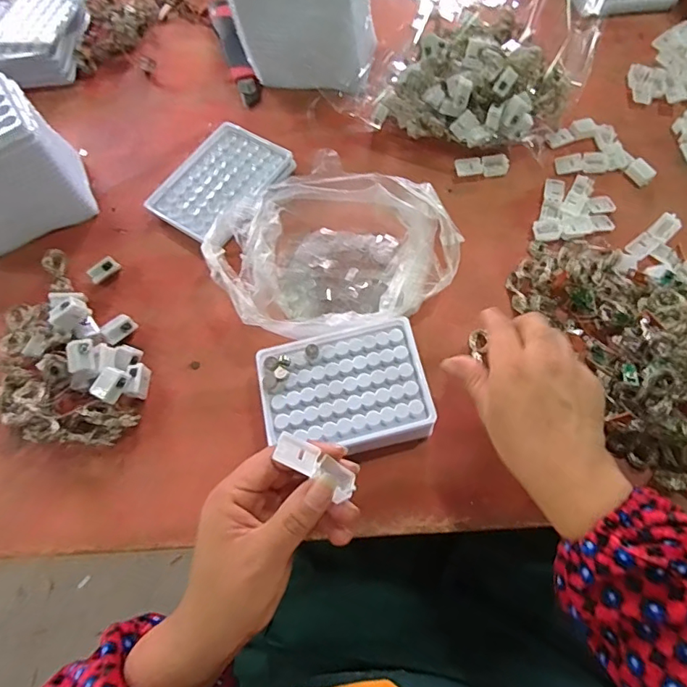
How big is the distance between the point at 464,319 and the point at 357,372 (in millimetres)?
116

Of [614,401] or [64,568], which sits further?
[64,568]

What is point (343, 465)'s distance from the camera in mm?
312

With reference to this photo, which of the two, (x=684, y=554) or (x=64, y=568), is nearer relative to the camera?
(x=684, y=554)

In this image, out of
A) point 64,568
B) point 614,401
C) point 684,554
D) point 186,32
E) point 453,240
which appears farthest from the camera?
point 64,568

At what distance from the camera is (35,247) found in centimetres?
52.0

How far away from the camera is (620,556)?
25.0 cm

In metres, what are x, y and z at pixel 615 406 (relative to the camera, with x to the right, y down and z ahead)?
(0.216, 0.050, 0.357)

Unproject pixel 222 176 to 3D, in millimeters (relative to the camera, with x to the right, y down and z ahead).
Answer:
(-122, -175, 511)

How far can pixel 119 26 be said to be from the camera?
610mm

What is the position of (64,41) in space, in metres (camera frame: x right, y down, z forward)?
(-0.323, -0.358, 0.596)

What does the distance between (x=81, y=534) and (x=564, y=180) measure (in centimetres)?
54.1

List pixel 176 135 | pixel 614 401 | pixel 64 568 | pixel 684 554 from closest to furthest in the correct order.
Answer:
1. pixel 684 554
2. pixel 614 401
3. pixel 176 135
4. pixel 64 568

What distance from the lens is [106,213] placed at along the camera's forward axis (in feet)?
1.731

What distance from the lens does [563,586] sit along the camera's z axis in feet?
0.957

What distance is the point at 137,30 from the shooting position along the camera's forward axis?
624mm

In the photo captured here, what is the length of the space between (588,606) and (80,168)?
595 mm

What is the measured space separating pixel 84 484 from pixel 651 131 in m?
0.661

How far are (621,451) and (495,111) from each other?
0.347 m

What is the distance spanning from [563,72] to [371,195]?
241mm

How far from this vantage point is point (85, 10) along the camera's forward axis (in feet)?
2.069

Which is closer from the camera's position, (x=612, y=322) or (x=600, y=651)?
(x=600, y=651)

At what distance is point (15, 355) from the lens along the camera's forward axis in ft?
1.488
